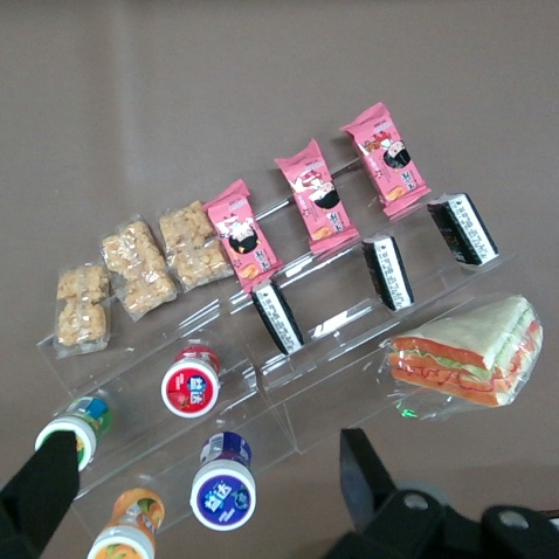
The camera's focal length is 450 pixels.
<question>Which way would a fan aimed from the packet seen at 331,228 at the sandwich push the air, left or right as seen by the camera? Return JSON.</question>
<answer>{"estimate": "right"}</answer>
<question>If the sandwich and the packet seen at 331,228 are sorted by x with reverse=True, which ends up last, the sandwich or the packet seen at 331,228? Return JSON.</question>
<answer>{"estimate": "the packet"}</answer>
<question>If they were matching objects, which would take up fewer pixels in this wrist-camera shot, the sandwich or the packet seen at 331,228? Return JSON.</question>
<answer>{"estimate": "the packet"}</answer>
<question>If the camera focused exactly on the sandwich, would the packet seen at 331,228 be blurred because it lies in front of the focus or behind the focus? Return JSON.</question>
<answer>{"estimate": "behind the focus"}</answer>
